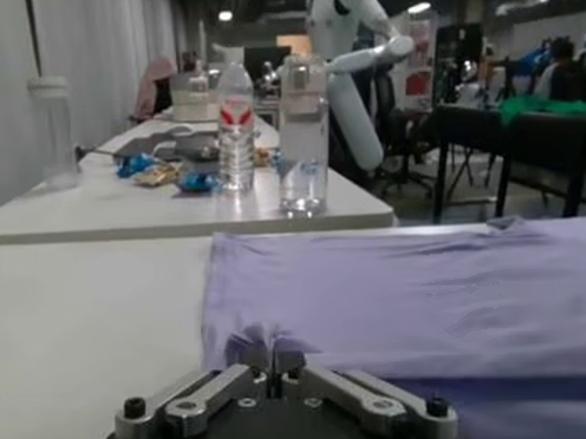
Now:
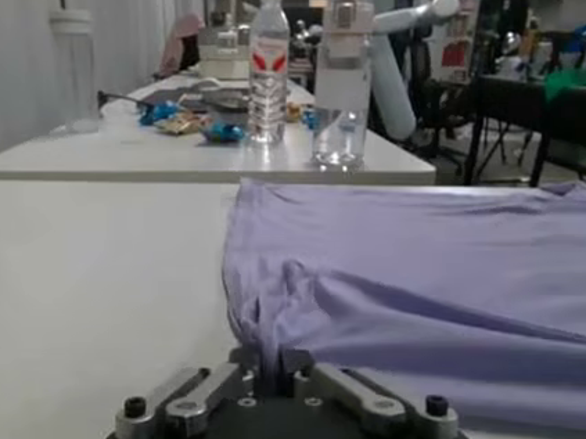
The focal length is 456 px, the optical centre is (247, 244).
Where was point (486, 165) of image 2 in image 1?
[455, 187]
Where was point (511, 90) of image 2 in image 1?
[470, 118]
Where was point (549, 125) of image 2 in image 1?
[508, 149]
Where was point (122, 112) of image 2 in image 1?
[100, 164]
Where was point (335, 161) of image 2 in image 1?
[301, 207]
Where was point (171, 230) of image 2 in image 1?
[150, 287]
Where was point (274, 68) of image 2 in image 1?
[241, 122]
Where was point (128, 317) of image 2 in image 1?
[114, 375]
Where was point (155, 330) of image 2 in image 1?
[140, 385]
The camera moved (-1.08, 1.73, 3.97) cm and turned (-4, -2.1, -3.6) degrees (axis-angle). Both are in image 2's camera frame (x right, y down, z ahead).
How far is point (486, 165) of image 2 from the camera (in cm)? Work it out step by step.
Same point in image 1: (455, 187)
Lens distortion: small
With the camera's turn undone = (455, 187) rotated by (4, 2.1, 3.6) degrees = (482, 167)
Shift in x = 482 - 486 = -4 px, too small to triangulate
Depth by eye ≈ 337.3 cm
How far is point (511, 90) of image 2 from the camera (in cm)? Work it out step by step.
Same point in image 1: (470, 118)
Lens distortion: small
With the camera's turn undone = (470, 118) rotated by (4, 2.1, 3.6) degrees = (505, 96)
Shift in x = 505 - 511 = -6 px, too small to triangulate
Depth by eye ≈ 228.5 cm
